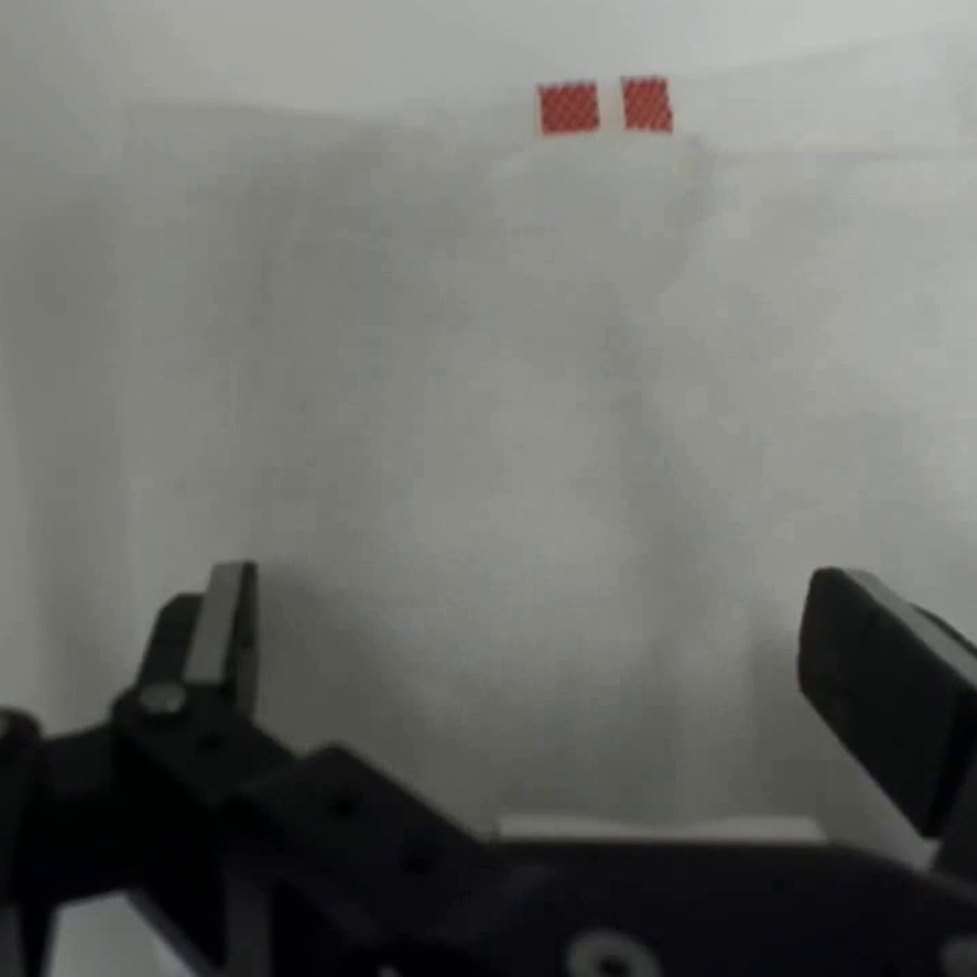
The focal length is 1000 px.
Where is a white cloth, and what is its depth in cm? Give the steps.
Pixel: (558, 384)
Edge pixels: (599, 816), (639, 136)
Size in the image = √((639 − 599)² + (816 − 136)²) = 681 px
Real size ≈ 12.2 cm
Distance = focal length × real size ÷ size in the image = 1000 × 12.2 ÷ 681 = 17.9 cm
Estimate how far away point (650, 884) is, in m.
0.091
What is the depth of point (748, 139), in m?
0.187
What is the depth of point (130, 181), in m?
0.178
